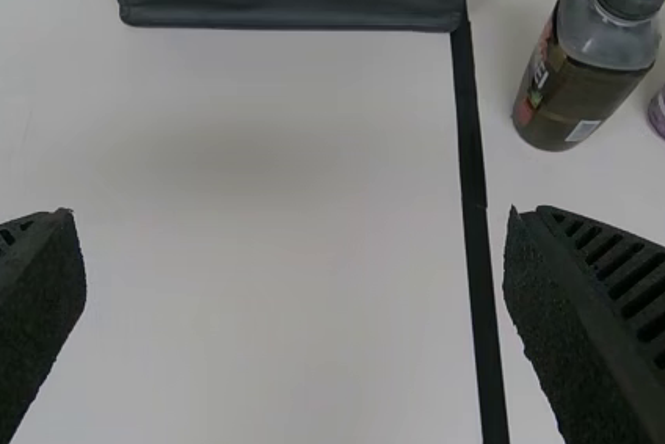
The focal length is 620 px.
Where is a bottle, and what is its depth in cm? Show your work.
Pixel: (596, 49)
Endpoints: (545, 29), (645, 74)
Apparent span = sqrt((645 - 545)^2 + (74 - 29)^2) = 110 px
Actual span ≈ 6.9 cm
Depth = focal length * actual span / apparent span = 620 * 6.9 / 110 = 38.9 cm
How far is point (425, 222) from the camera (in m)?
0.47
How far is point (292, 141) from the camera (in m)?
0.49
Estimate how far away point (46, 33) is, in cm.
53.5
